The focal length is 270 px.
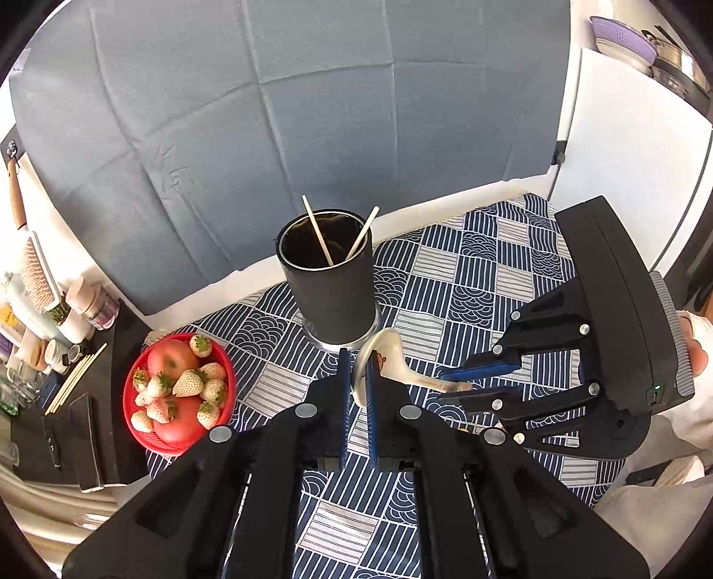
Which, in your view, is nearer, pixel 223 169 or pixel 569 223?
pixel 569 223

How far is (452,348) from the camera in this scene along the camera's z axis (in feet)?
1.192

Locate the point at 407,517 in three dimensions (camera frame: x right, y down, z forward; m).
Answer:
(0.059, 0.262, 0.230)

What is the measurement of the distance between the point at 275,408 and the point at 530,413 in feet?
1.002

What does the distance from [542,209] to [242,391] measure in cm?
73.9

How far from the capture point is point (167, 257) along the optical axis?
1.288ft

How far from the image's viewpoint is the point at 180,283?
44.0 centimetres

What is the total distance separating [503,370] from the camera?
0.160m

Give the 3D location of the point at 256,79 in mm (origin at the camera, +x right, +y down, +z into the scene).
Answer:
(-130, -275, 264)

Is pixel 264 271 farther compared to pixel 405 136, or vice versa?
pixel 264 271

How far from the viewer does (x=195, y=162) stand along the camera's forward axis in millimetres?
310

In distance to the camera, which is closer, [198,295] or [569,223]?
[569,223]

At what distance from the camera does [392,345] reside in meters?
0.141

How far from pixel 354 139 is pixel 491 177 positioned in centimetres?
39.8

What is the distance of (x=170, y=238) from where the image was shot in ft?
1.221

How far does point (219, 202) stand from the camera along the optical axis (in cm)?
37.4

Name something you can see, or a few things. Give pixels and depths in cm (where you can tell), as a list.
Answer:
- brush (40, 276)
- blue patterned tablecloth (468, 276): 44.0 cm
- black cup (330, 285): 27.6 cm

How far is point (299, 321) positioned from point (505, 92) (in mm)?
621
